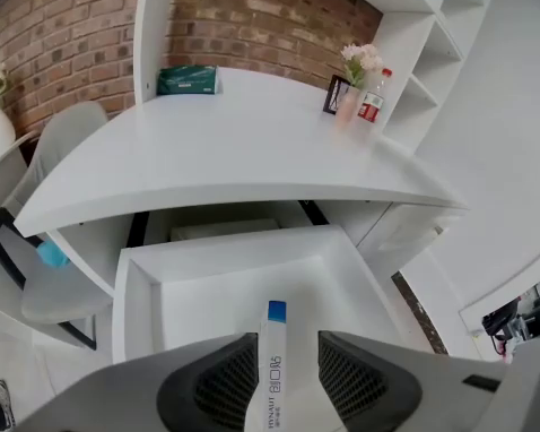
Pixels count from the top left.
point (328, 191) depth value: 142 mm
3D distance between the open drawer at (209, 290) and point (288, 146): 225 mm
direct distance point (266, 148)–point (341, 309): 271 mm
